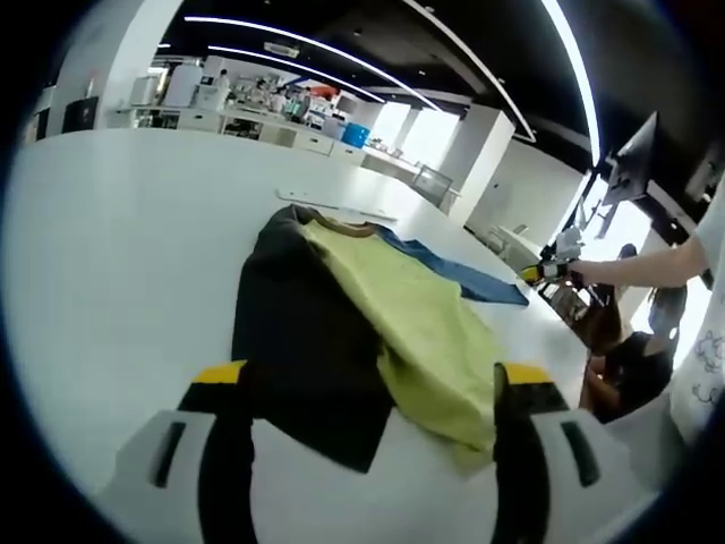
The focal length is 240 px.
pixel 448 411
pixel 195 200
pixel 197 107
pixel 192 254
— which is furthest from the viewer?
pixel 197 107

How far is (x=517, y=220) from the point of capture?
13.658ft

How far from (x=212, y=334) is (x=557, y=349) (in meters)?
0.593

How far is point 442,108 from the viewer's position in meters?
4.726

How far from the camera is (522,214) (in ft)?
13.336

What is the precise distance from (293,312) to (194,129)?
2.337 metres

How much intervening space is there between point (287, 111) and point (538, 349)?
6.062 meters

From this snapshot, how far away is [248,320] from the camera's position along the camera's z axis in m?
0.174

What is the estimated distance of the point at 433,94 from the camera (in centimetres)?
432.0

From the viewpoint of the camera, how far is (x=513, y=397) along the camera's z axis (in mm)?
67

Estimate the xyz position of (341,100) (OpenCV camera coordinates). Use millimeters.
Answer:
(-656, -3645, 4290)

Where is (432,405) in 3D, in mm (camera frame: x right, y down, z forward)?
(47, 108, 158)

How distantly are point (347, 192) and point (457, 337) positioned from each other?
0.471 metres

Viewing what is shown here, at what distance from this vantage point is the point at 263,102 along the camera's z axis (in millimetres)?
4286

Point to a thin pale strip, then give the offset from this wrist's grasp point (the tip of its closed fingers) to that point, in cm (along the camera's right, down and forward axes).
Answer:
[340, 207], offset (-6.3, -17.3, 36.5)

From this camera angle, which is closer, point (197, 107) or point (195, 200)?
point (195, 200)

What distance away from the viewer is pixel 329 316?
207 millimetres

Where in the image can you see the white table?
(113,238)

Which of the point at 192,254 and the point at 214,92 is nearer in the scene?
the point at 192,254
